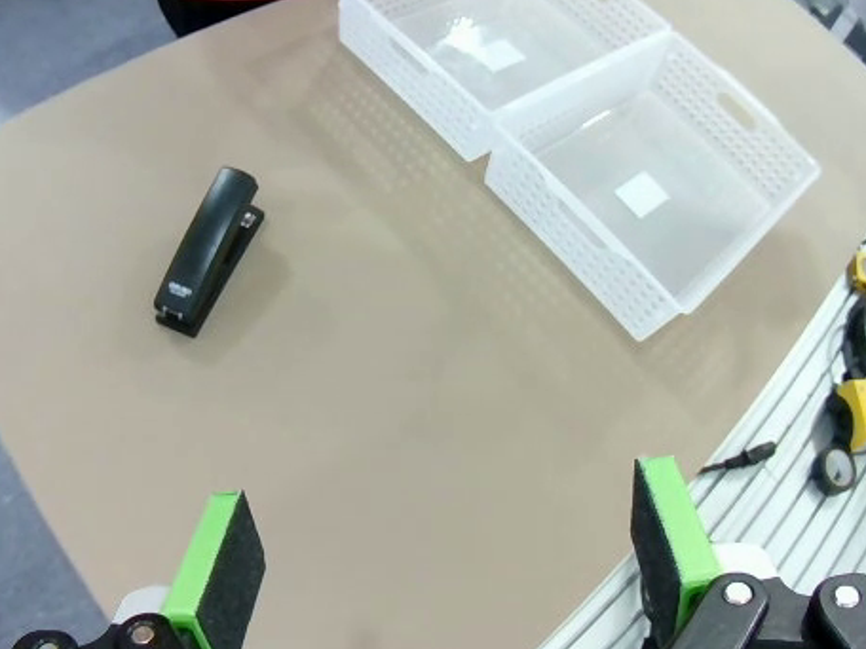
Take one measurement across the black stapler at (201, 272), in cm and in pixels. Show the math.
True span ≈ 12.2 cm
Endpoints: (173, 329), (250, 175)
Span in the image = √((250 - 173)² + (329 - 175)²) = 172 px
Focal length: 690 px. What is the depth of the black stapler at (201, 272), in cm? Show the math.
Distance = focal length × true span / span in the image = 690 × 12.2 / 172 = 48.9 cm
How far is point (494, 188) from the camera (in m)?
0.580
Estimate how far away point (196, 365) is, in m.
0.470
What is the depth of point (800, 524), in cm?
61.6
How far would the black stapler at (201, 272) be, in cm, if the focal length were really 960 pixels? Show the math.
Distance = focal length × true span / span in the image = 960 × 12.2 / 172 = 68.1 cm
